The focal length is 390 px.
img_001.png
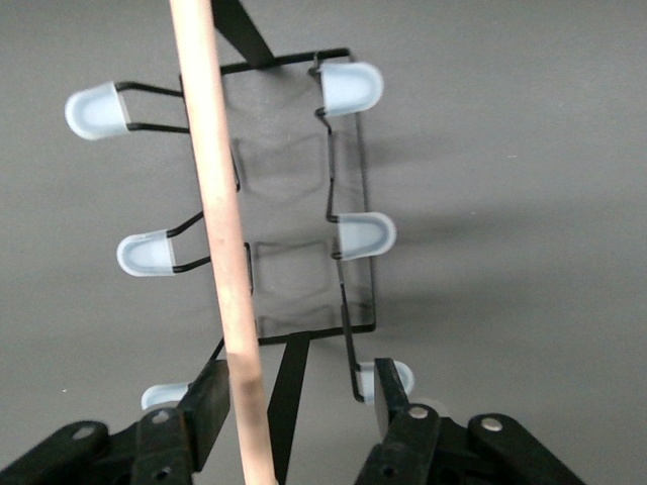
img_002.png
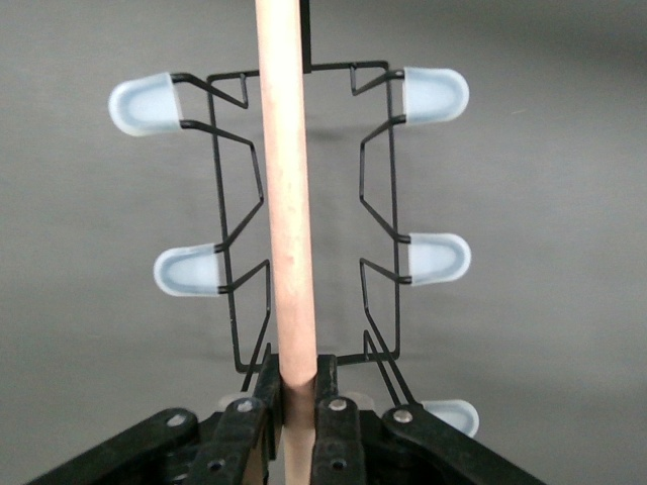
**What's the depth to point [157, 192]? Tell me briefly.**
38.0 cm, roughly.

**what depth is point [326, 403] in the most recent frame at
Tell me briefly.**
Roughly 12.1 cm from the viewpoint.

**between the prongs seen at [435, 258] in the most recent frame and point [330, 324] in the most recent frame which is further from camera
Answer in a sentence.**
That's point [330, 324] in the most recent frame.

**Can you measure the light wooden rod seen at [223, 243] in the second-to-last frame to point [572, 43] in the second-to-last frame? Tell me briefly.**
Roughly 31.3 cm in a straight line.

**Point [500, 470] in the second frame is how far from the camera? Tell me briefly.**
8.8 cm from the camera.

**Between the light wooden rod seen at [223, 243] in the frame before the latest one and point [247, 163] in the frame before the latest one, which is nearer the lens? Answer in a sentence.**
The nearer one is the light wooden rod seen at [223, 243] in the frame before the latest one.

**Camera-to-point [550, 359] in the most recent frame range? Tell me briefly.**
Estimated at 41.3 cm.

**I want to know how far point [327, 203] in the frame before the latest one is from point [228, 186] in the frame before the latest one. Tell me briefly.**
roughly 18.8 cm

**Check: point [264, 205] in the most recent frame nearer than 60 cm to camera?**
yes

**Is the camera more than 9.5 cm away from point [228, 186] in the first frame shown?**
yes

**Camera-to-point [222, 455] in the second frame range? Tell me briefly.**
9.0 cm, roughly.

